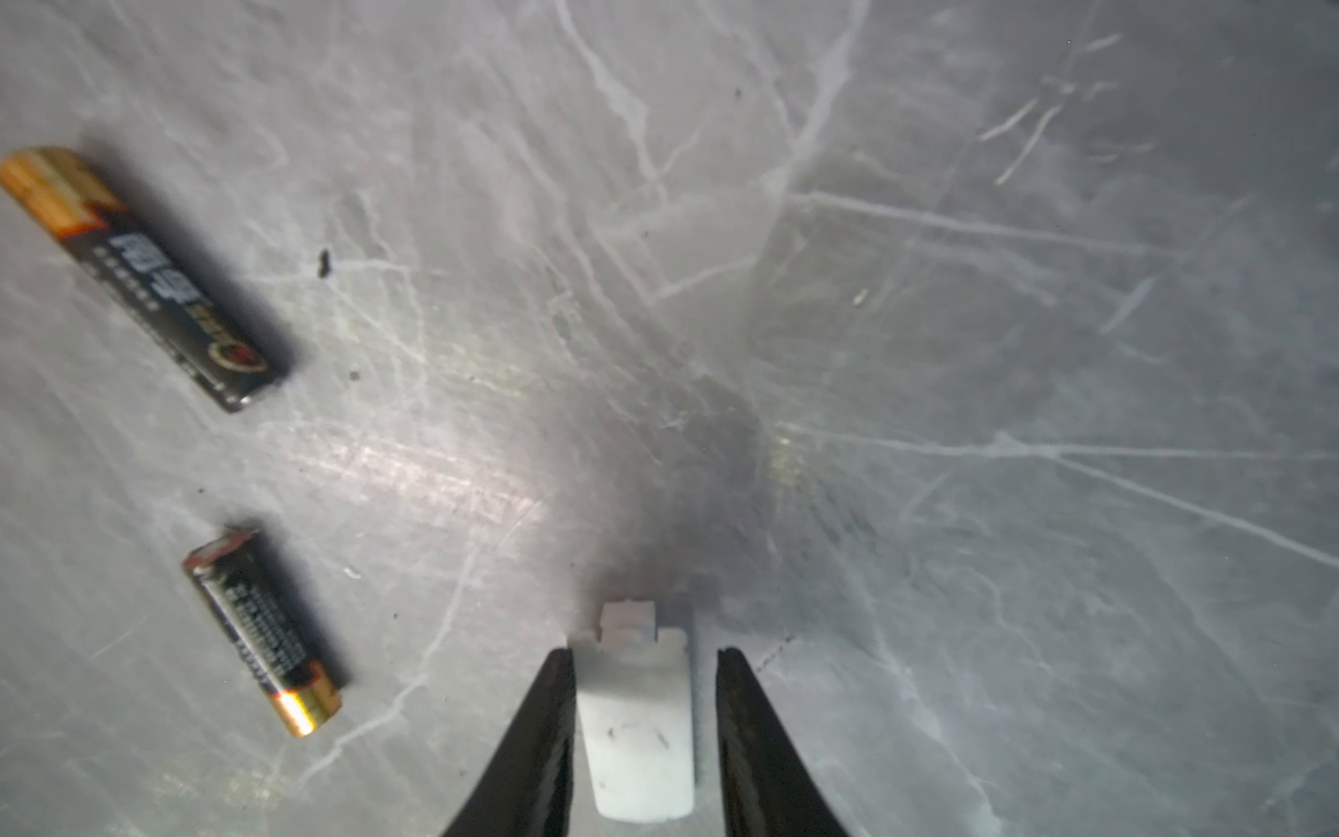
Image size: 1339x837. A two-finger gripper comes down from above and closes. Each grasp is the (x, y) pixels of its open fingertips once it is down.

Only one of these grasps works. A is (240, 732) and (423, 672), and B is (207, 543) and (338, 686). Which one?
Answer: A

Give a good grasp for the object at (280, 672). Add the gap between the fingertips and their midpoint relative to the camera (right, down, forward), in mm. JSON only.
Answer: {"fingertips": [[216, 644], [348, 609]], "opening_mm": 32, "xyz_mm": [-81, 45, 102]}

